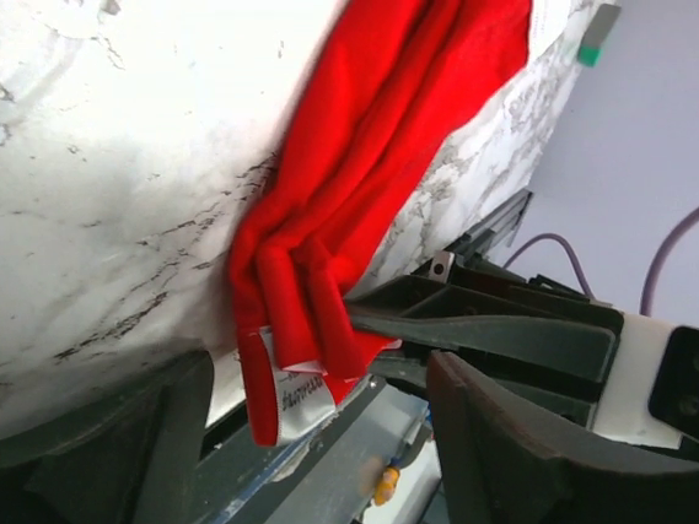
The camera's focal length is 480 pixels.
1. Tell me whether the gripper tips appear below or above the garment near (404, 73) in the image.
below
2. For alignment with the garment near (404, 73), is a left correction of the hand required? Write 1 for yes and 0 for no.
0
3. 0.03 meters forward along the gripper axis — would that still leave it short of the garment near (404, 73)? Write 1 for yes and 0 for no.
1
